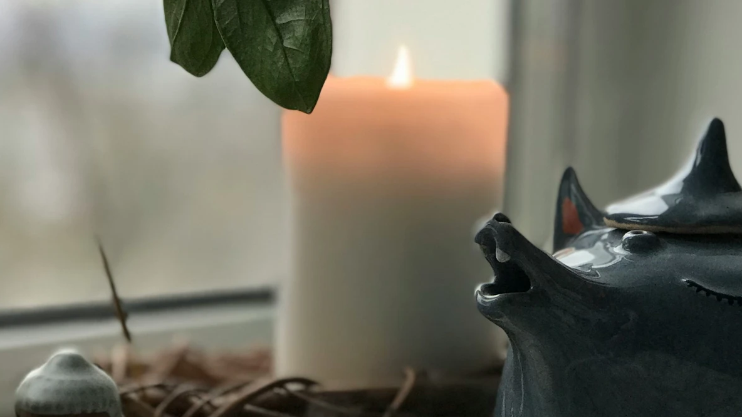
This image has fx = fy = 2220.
If you measured from the camera, would the ceramic cat teapot or the white pillar candle be closer? Answer: the ceramic cat teapot
What's the actual width across the white pillar candle? No need to be exact. Answer: approx. 7 centimetres
Find the distance between the bundle of twigs at pixel (265, 402) and the white pillar candle at pixel (390, 227). No need to be exact. Answer: approx. 8 centimetres
The bundle of twigs — depth? No need to be exact. Answer: approx. 83 centimetres
how long the white pillar candle in real life
No need to be exact. Answer: approx. 13 centimetres
